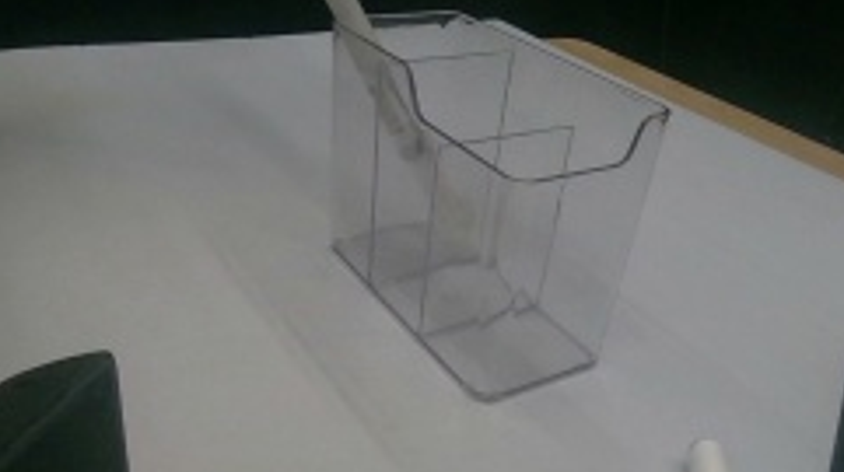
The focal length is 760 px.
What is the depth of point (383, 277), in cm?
31.0
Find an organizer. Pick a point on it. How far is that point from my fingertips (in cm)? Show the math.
Where the fingertips would meet: at (455, 376), depth: about 11.2 cm
Organizer: at (436, 197), depth: about 25.8 cm
Forward = object depth - fingertip depth = 25.8 - 11.2 = 14.6 cm
Right of the fingertips: about 0.5 cm
Down from the fingertips: about -5.2 cm
Straight-line distance = sqrt(forward^2 + right^2 + down^2) = sqrt(14.6^2 + 0.5^2 + (-5.2)^2) = 15.5 cm
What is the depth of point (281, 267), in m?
0.337
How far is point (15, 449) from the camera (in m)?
0.065
